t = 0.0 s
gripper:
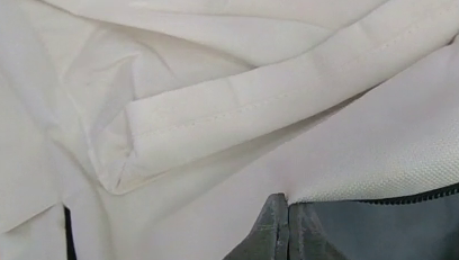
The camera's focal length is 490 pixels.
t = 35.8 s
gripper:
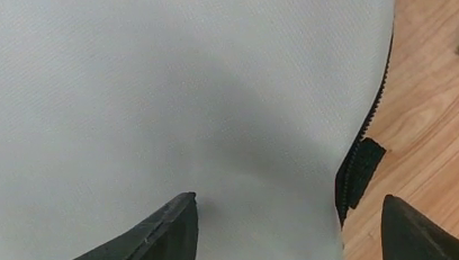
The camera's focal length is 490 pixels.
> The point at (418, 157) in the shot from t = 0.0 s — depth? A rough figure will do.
around 0.14m
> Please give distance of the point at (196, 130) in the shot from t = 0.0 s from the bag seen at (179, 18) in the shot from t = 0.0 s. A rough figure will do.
around 0.07m
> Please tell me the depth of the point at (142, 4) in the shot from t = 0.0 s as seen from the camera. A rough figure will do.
around 0.31m
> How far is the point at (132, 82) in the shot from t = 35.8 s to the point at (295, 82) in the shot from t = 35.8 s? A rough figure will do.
around 0.05m
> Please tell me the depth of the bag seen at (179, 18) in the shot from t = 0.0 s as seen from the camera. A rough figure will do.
around 0.30m
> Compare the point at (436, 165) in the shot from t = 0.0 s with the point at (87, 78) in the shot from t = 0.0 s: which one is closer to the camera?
the point at (436, 165) in the shot from t = 0.0 s
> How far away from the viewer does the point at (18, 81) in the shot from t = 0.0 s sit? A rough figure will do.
around 0.32m
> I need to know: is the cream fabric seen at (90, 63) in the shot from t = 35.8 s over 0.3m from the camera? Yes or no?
no
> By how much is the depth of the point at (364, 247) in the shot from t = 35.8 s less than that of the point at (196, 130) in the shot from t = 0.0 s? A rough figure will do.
0.06m
